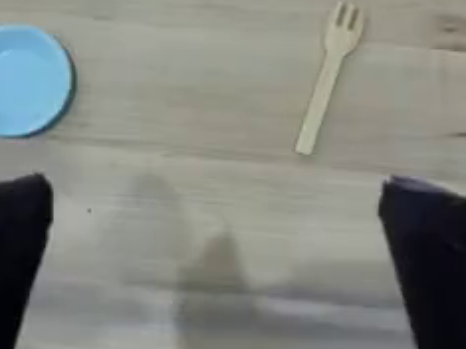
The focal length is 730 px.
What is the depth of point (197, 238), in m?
0.481
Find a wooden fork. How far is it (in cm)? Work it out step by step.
Location: (348, 22)
Edges: (296, 151), (354, 6)
Size in pixels = sqrt((354 - 296)^2 + (151 - 6)^2) = 156 px
Physical size: about 11.1 cm
Depth = focal length * physical size / size in pixels = 730 * 11.1 / 156 = 51.9 cm
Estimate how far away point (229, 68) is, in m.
0.502
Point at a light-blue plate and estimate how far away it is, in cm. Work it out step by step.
Location: (16, 80)
Edges: (15, 24), (15, 135)
Size in pixels = 135 - 24 = 111 px
Physical size: about 7.8 cm
Depth = focal length * physical size / size in pixels = 730 * 7.8 / 111 = 51.3 cm
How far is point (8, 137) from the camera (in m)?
0.489
